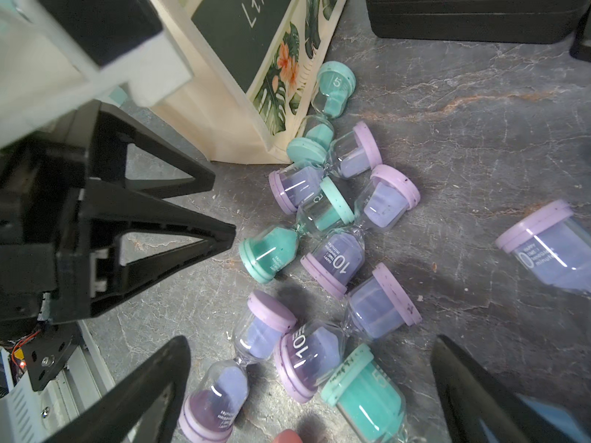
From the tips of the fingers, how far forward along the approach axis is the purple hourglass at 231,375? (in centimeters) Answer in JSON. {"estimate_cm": 6}
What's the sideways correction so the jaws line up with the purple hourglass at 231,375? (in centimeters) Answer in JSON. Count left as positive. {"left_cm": 6}
